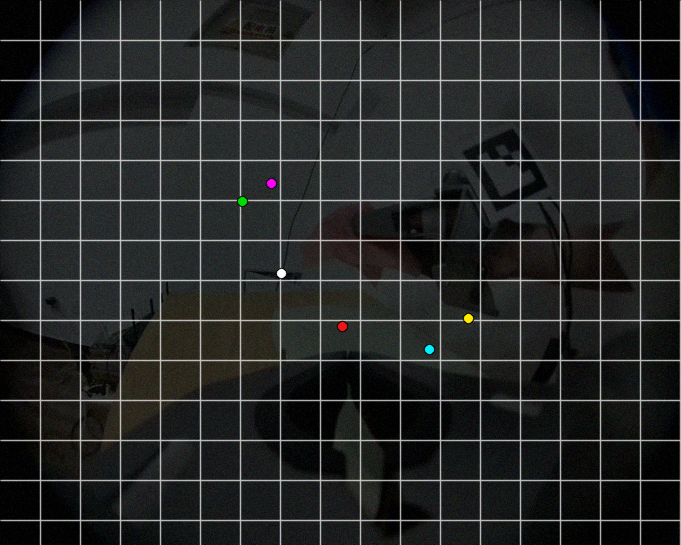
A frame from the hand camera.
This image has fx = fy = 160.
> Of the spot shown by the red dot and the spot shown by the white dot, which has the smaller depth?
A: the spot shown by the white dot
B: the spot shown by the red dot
B
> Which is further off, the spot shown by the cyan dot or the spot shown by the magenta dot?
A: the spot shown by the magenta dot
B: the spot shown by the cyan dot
A
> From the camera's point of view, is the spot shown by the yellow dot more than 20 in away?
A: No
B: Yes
A
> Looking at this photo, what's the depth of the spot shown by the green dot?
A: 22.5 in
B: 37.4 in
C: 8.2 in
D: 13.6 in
A
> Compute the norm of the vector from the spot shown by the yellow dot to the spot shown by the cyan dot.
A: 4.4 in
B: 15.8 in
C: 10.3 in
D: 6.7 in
D
